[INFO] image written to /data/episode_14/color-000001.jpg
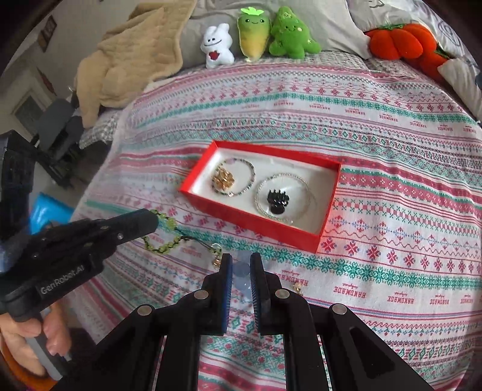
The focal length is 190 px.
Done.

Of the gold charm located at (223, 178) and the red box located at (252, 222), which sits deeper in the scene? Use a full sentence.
Of the two, the gold charm located at (223, 178) and the red box located at (252, 222), the farther is the gold charm.

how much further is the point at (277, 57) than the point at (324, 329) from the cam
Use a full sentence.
Relative to the camera, the point at (277, 57) is deeper than the point at (324, 329) by 0.379 metres.

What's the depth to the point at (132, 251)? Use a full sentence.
From the lens, the point at (132, 251) is about 0.268 metres away.

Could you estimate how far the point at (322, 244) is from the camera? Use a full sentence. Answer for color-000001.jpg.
The camera is separated from the point at (322, 244) by 0.200 metres.

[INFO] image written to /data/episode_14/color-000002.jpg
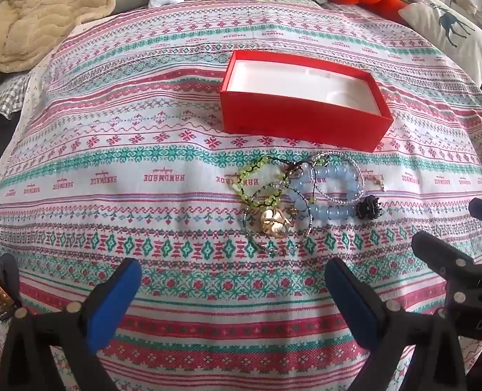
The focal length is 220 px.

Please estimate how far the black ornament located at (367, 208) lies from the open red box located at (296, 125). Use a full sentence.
The open red box located at (296, 125) lies at a distance from the black ornament located at (367, 208) of about 0.108 metres.

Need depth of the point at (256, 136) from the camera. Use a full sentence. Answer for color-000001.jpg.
The camera is separated from the point at (256, 136) by 0.289 metres.

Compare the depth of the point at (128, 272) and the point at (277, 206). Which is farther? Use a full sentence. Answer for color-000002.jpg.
As for the point at (128, 272) and the point at (277, 206), the farther away is the point at (277, 206).

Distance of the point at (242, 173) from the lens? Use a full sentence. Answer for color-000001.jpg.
The depth of the point at (242, 173) is 0.236 metres.

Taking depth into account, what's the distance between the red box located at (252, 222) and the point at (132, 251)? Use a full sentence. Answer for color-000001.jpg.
The red box located at (252, 222) and the point at (132, 251) are 0.215 metres apart.

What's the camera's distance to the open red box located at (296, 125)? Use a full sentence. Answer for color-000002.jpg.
The open red box located at (296, 125) has a depth from the camera of 0.209 metres.

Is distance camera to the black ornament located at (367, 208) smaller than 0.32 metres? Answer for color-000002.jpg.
Yes

